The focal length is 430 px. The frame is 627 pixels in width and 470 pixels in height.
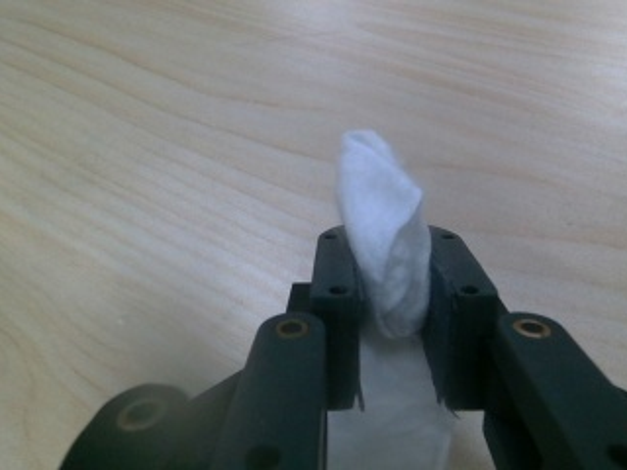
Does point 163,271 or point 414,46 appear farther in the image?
point 414,46

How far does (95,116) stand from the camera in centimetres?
17.5

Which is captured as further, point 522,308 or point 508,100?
point 508,100

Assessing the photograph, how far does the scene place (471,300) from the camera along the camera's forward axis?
0.071 metres

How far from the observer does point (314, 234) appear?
0.137 metres

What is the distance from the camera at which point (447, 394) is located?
0.076 metres

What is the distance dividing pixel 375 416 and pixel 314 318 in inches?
1.22

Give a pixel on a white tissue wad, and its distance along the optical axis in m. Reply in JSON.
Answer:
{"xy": [379, 243], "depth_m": 0.085}

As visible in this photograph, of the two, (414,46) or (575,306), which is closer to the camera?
(575,306)

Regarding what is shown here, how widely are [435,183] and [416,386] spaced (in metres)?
0.073

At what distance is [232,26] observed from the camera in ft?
0.617

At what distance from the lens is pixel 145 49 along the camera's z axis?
0.620ft

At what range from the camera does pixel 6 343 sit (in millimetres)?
138

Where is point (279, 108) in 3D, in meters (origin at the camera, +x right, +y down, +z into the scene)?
(-0.013, -0.048, 0.163)

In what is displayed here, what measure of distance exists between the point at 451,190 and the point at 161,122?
0.112 m

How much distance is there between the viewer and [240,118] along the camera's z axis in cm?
16.3

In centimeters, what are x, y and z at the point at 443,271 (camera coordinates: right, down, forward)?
(2.5, 0.7, 7.9)

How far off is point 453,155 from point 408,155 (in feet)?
0.050
